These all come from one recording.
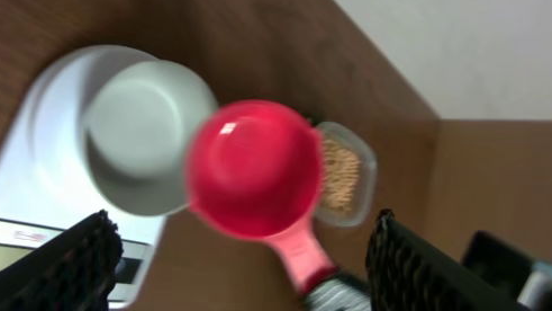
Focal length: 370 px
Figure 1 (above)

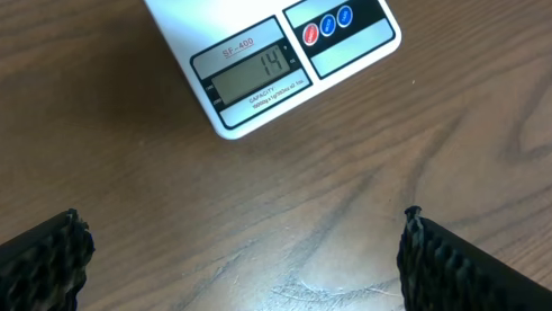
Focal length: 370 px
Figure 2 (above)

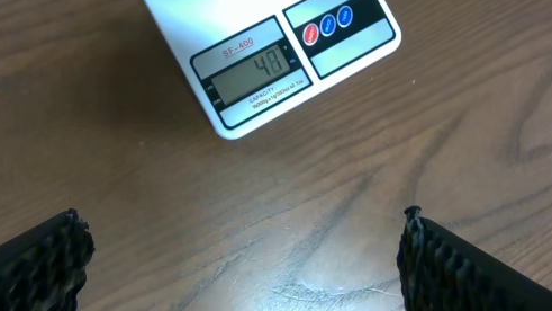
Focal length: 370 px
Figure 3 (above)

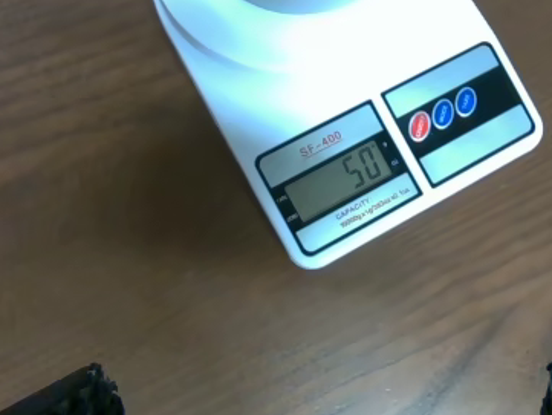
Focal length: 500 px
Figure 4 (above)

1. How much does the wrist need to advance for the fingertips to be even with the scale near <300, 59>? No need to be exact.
approximately 184 mm
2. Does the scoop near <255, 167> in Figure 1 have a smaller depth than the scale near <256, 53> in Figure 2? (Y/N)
Y
